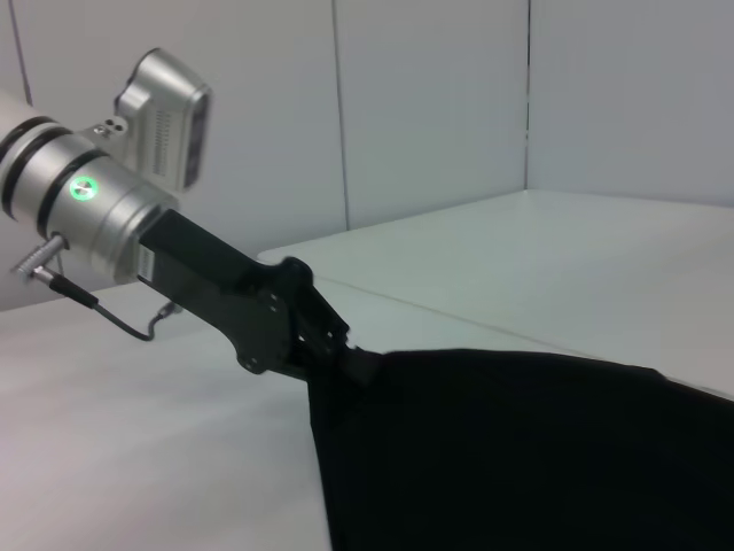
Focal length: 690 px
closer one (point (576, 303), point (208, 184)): Point (576, 303)
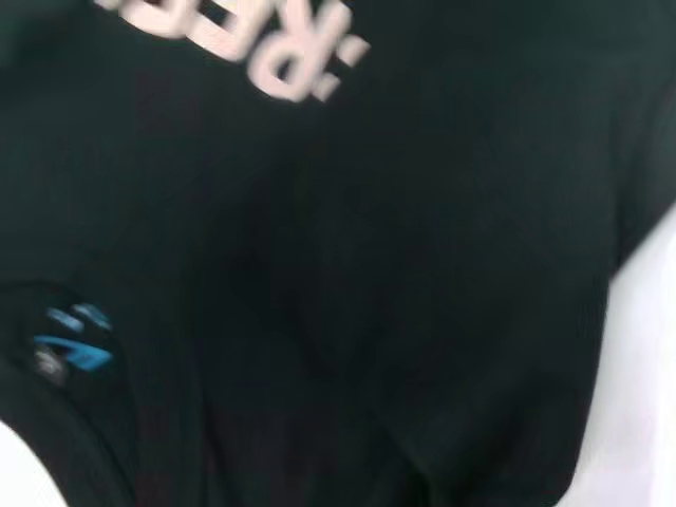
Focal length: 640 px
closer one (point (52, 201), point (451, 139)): Point (451, 139)
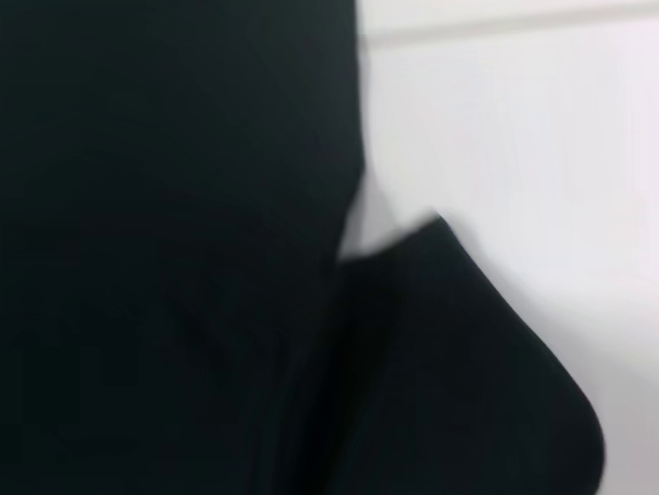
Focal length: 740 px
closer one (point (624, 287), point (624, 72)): Point (624, 287)
